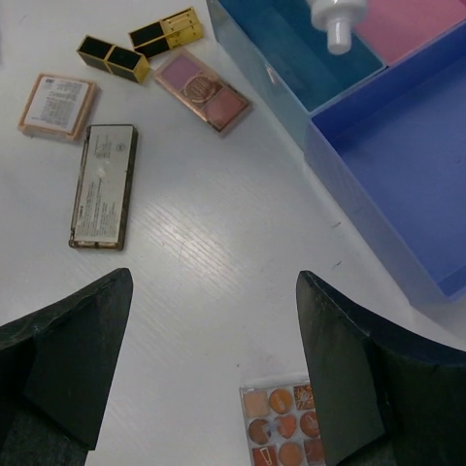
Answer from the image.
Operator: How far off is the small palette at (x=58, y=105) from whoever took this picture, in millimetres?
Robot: ~404 mm
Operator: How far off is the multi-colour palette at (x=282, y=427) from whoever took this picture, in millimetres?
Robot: ~309 mm
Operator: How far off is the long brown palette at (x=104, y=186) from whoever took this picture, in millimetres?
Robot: ~373 mm
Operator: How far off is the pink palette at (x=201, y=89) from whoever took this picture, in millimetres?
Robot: ~388 mm
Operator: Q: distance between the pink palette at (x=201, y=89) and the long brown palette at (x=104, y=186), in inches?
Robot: ~5.5 in
